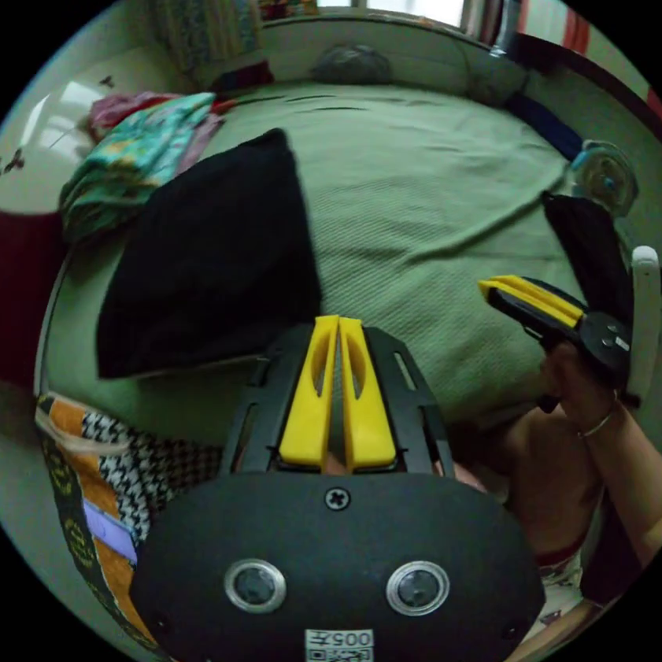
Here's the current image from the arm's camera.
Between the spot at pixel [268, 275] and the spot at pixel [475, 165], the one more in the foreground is the spot at pixel [268, 275].
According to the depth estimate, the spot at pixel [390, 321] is thirty-five centimetres from the camera.
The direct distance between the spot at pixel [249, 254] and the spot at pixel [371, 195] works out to twenty-nine centimetres.
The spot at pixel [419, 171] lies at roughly forty-five centimetres from the camera.
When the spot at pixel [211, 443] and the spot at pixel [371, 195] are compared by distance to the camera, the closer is the spot at pixel [211, 443].
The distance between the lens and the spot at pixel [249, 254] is thirty-one centimetres.
